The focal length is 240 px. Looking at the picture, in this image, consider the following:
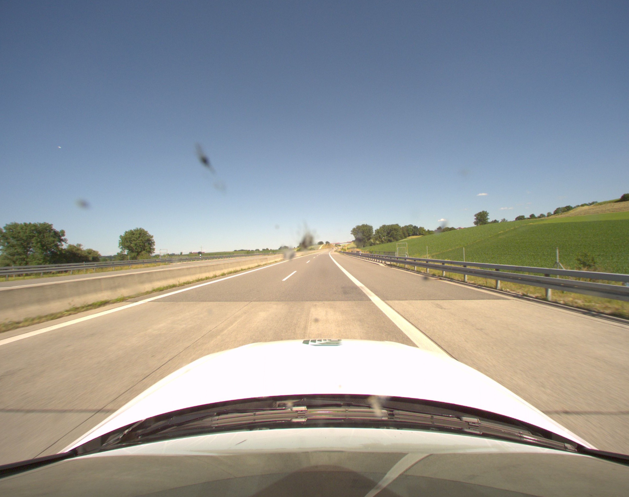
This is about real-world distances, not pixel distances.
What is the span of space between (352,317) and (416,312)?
1653 millimetres

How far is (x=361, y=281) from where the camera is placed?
1177cm

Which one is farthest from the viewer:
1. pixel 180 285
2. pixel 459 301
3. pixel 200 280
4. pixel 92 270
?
pixel 92 270

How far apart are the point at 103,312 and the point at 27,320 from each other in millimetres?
1277

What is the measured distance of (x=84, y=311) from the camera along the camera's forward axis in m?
6.52

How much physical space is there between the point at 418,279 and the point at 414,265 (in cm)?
444

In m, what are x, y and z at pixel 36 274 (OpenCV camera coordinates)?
(-20.28, 1.89, 17.86)

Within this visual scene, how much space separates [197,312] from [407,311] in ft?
17.2

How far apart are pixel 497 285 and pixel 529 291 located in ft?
3.15

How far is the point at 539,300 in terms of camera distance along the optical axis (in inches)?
270

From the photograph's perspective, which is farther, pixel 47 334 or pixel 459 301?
pixel 459 301

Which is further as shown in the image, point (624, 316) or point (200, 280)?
point (200, 280)

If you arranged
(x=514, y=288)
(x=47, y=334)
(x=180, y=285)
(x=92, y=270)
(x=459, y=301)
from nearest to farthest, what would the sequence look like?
(x=47, y=334)
(x=459, y=301)
(x=514, y=288)
(x=180, y=285)
(x=92, y=270)

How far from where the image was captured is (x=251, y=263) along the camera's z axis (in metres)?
23.0

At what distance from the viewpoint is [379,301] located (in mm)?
7053

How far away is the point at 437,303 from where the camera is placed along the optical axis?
6.73 m

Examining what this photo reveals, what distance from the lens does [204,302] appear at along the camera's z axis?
286 inches

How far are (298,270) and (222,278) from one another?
6.28 metres

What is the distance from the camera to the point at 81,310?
655cm

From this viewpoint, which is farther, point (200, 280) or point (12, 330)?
point (200, 280)

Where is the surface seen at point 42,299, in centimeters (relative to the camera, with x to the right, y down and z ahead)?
(-660, 121, 593)

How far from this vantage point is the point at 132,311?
6.38 metres

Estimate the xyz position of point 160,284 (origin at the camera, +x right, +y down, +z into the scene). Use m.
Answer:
(-6.34, 1.49, 10.02)
